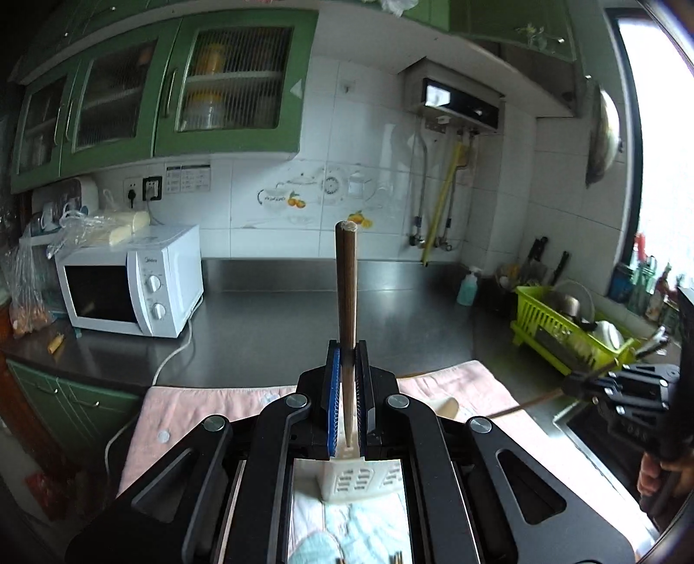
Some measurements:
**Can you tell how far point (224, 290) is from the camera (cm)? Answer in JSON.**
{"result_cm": 92.2}

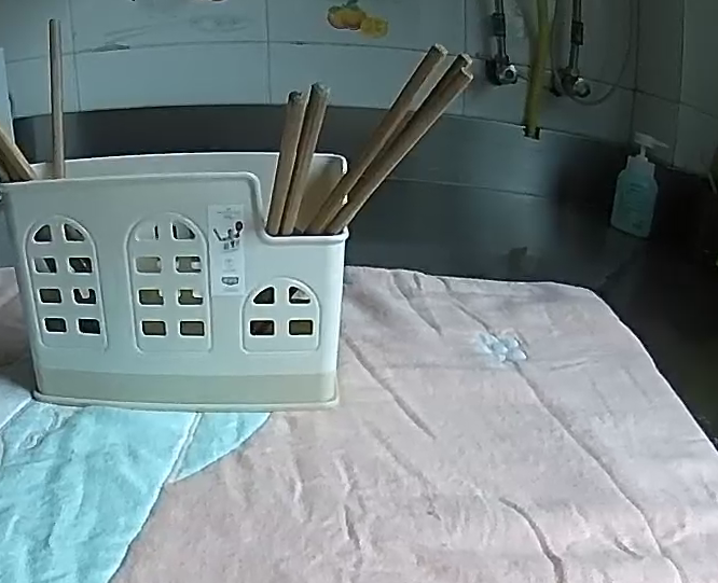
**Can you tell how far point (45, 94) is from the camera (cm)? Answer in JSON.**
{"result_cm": 106.0}

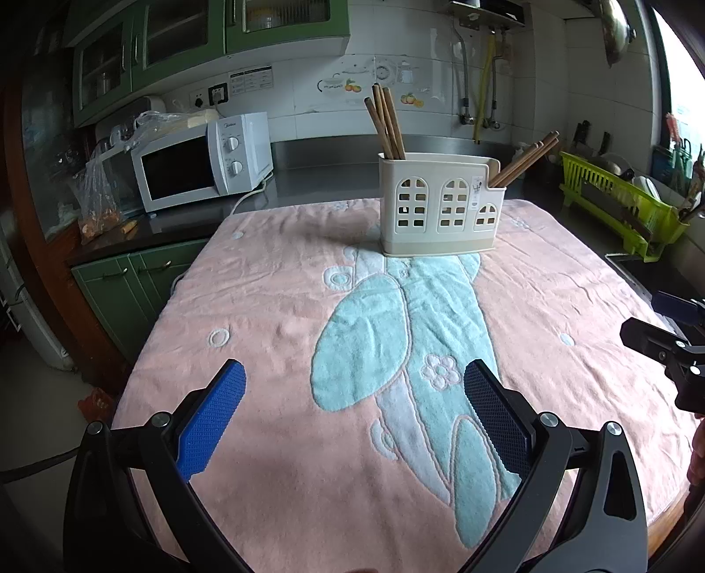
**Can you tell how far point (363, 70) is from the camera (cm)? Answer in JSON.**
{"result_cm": 82.8}

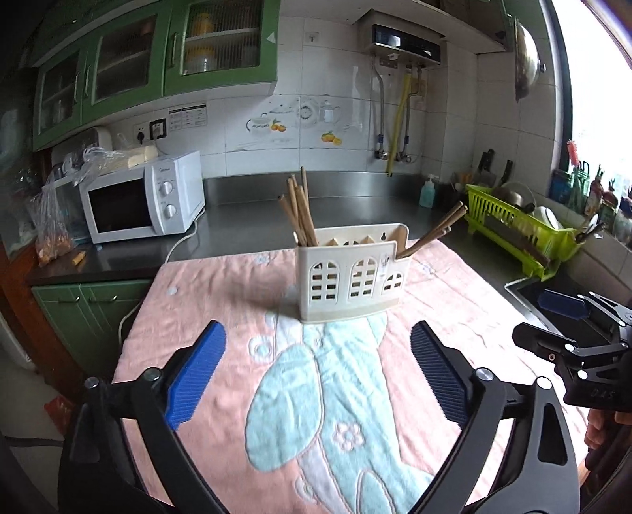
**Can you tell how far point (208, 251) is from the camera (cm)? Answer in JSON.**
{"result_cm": 62.4}

